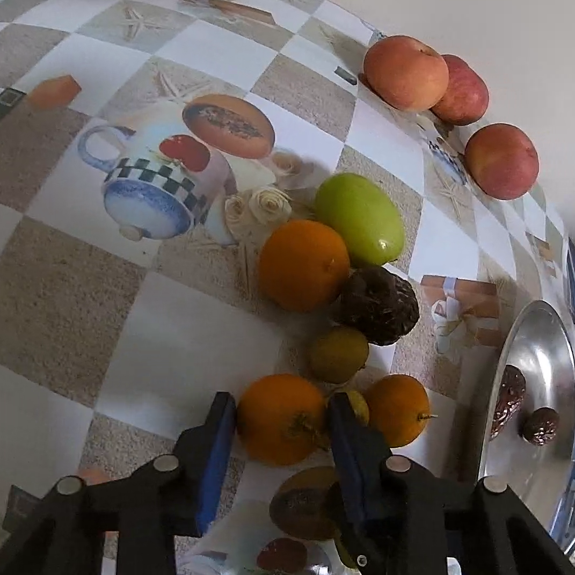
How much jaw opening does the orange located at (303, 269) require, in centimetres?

about 3.5 centimetres

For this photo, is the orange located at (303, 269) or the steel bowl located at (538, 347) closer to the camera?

the orange

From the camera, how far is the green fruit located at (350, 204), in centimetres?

about 13.8 centimetres

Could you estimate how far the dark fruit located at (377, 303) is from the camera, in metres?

about 0.121 metres

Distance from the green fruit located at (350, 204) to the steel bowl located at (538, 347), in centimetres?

about 25.1 centimetres

